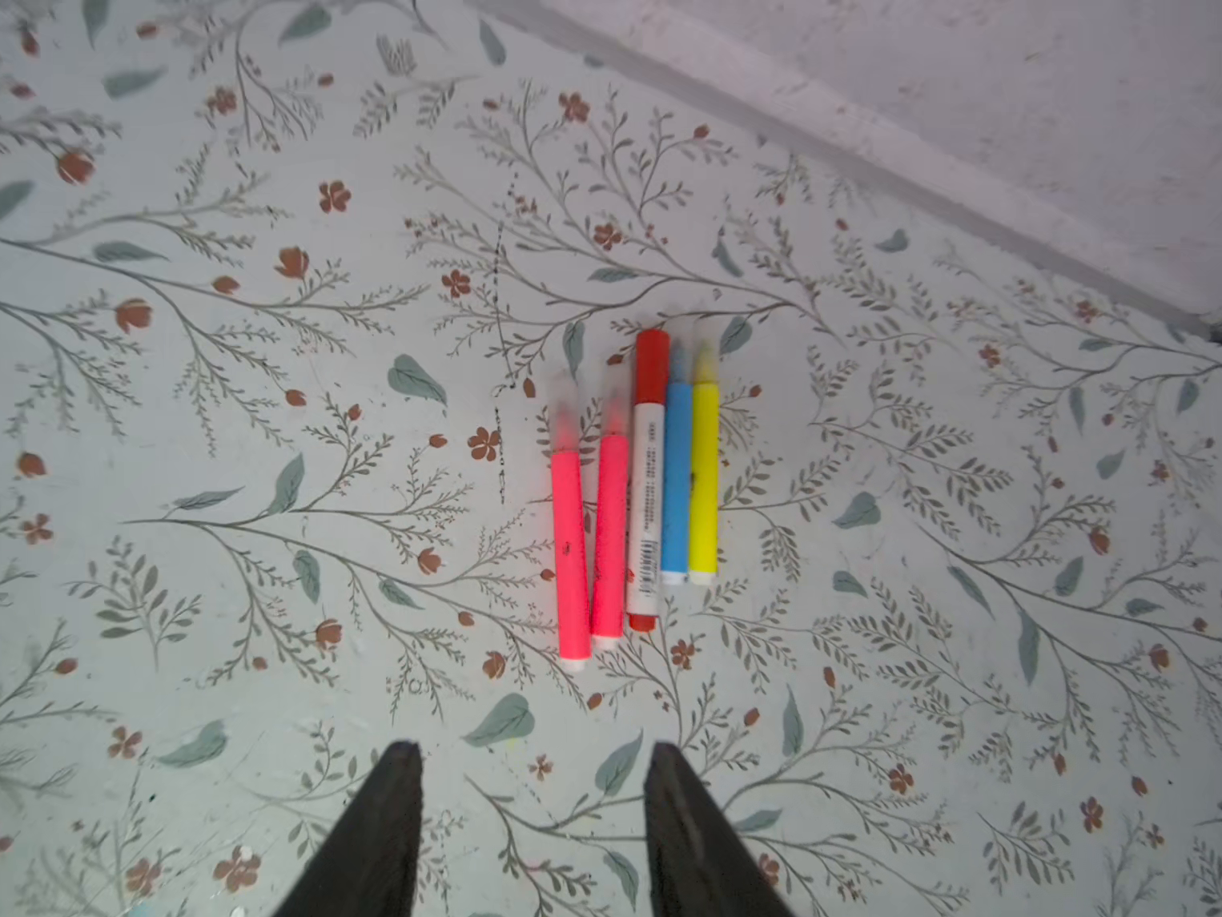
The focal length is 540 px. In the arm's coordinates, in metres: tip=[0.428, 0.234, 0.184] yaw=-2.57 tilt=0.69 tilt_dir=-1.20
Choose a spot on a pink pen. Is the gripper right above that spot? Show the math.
Pink pen: at (617, 408)
Going straight down, the gripper lands at: (472, 655)
Gap right in the picture ≈ 0.071 m
Gap up in the picture ≈ 0.114 m
Picture right, in the arm's axes = (cos(yaw), sin(yaw)) = (cos(-2.57), sin(-2.57)) = (-0.841, -0.541)
Picture up, in the arm's axes = (-sin(yaw), cos(yaw)) = (0.541, -0.841)
Move = gap right × picture right + gap up × picture up = 0.071 × (-0.841, -0.541) + 0.114 × (0.541, -0.841) = (0.002, -0.134) m
New position = tip + move = (0.428, 0.234) + (0.002, -0.134) = (0.430, 0.100) m
Length of the move = √(0.002² + (-0.134)²) = 0.134 m
Lined up (within 0.02 m)? 0.134 ≥ 0.02, so no
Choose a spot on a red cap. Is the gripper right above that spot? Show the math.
Red cap: at (654, 342)
Going straight down, the gripper lands at: (472, 655)
Gap right in the picture ≈ 0.092 m
Gap up in the picture ≈ 0.148 m
Picture right, in the arm's axes = (cos(yaw), sin(yaw)) = (cos(-2.57), sin(-2.57)) = (-0.841, -0.541)
Picture up, in the arm's axes = (-sin(yaw), cos(yaw)) = (0.541, -0.841)
Move = gap right × picture right + gap up × picture up = 0.092 × (-0.841, -0.541) + 0.148 × (0.541, -0.841) = (0.003, -0.174) m
New position = tip + move = (0.428, 0.234) + (0.003, -0.174) = (0.431, 0.060) m
Length of the move = √(0.003² + (-0.174)²) = 0.174 m
Lined up (within 0.02 m)? 0.174 ≥ 0.02, so no
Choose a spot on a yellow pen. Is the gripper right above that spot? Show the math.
Yellow pen: at (708, 392)
Going straight down, the gripper lands at: (472, 655)
Gap right in the picture ≈ 0.121 m
Gap up in the picture ≈ 0.125 m
Picture right, in the arm's axes = (cos(yaw), sin(yaw)) = (cos(-2.57), sin(-2.57)) = (-0.841, -0.541)
Picture up, in the arm's axes = (-sin(yaw), cos(yaw)) = (0.541, -0.841)
Move = gap right × picture right + gap up × picture up = 0.121 × (-0.841, -0.541) + 0.125 × (0.541, -0.841) = (-0.034, -0.171) m
New position = tip + move = (0.428, 0.234) + (-0.034, -0.171) = (0.394, 0.063) m
Length of the move = √((-0.034)² + (-0.171)²) = 0.174 m
Lined up (within 0.02 m)? 0.174 ≥ 0.02, so no
